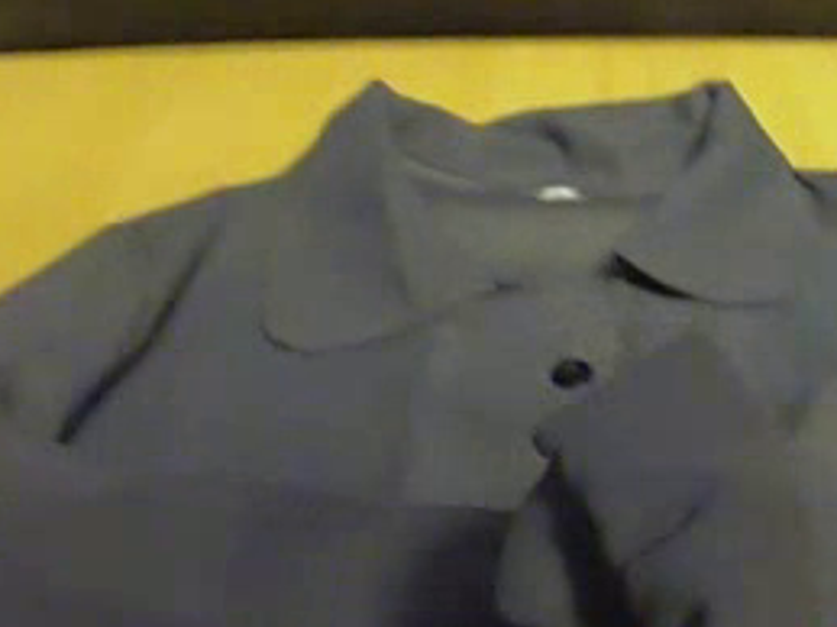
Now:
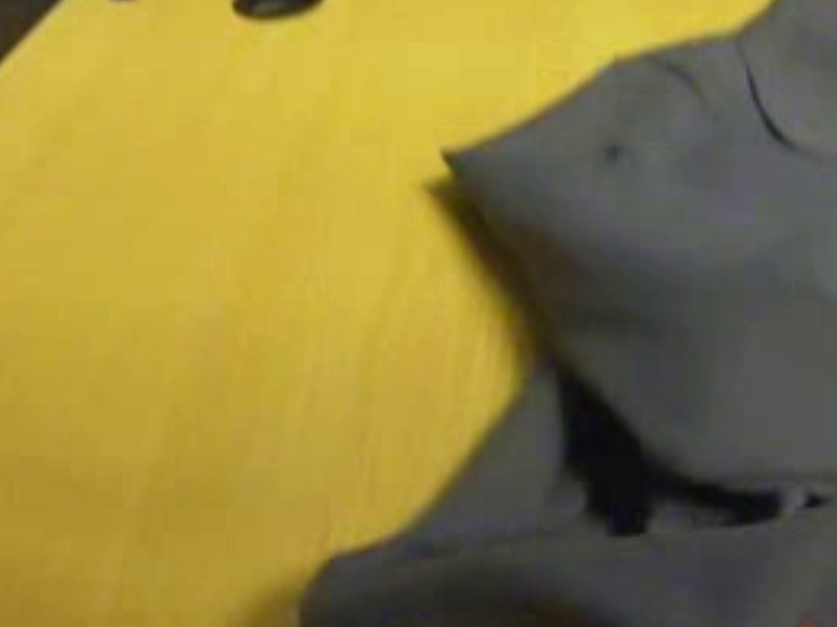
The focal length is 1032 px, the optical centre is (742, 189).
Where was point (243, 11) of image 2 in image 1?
out of view
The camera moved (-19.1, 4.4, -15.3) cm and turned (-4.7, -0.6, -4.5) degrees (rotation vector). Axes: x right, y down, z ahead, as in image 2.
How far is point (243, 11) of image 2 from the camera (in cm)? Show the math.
In image 1: out of view, so can't triangulate
Estimated depth ≈ 52.6 cm
